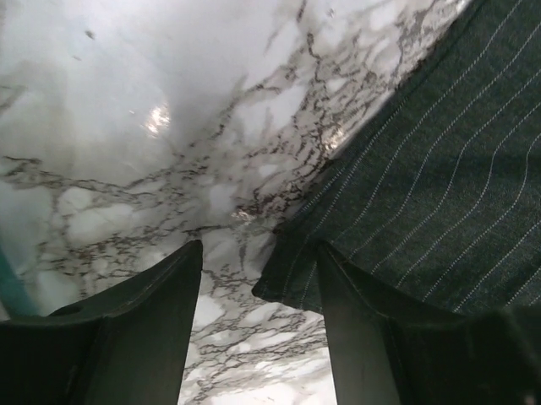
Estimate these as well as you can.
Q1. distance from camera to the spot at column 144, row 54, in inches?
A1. Depth: 4.4 inches.

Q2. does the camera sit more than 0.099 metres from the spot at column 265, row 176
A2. Yes

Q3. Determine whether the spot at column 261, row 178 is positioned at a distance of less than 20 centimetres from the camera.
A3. Yes

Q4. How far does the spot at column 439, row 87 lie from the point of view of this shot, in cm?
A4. The depth is 12.0 centimetres.

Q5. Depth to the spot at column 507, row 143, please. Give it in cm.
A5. 13.1 centimetres or so.

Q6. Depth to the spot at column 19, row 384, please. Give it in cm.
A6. Somewhere near 4.7 centimetres.

